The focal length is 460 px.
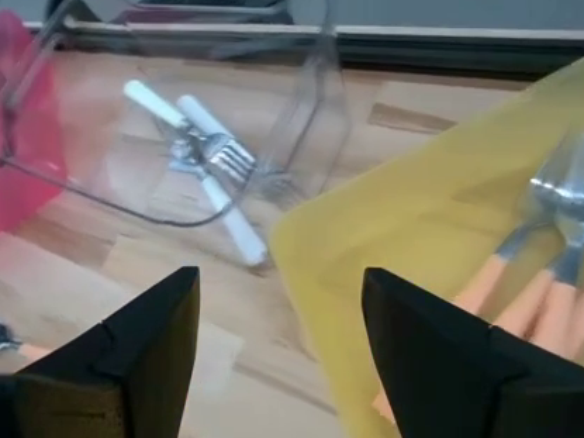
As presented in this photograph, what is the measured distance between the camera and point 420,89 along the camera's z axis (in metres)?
0.34

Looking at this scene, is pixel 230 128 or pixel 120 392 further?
pixel 230 128

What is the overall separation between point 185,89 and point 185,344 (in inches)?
14.80

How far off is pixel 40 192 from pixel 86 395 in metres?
0.43

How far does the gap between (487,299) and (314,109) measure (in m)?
0.19

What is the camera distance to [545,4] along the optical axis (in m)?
1.32

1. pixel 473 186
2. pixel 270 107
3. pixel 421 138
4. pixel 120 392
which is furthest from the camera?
pixel 270 107

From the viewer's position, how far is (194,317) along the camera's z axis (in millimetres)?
96

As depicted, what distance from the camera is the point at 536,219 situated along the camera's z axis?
27.5 centimetres

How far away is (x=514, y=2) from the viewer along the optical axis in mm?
1357

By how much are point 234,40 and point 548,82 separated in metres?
0.25

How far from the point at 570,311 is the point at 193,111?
0.30 m

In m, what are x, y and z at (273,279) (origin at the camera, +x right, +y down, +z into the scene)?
(-0.013, 0.042, 0.316)

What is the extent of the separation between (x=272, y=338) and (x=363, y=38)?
0.771ft

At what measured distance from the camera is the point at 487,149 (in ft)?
0.98

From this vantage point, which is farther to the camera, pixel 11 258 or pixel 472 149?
pixel 11 258

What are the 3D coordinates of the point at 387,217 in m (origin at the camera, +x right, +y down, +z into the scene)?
(0.061, -0.001, 0.307)

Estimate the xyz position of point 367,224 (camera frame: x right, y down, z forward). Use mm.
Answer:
(49, 4, 308)

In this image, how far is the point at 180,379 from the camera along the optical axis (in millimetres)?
85

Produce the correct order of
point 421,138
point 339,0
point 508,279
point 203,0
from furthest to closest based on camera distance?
point 339,0 → point 203,0 → point 421,138 → point 508,279

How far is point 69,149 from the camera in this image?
1.457 feet

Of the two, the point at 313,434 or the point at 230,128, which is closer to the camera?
the point at 313,434

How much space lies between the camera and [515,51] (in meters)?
0.31
